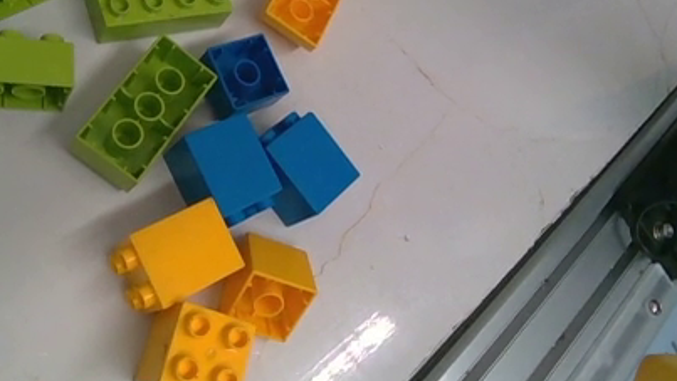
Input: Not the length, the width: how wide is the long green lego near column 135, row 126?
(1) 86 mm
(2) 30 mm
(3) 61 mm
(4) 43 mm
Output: 2
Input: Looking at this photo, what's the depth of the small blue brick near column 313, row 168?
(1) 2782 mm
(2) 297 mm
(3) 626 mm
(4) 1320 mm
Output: 2
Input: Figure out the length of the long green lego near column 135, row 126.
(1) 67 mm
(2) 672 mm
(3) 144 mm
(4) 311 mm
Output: 1
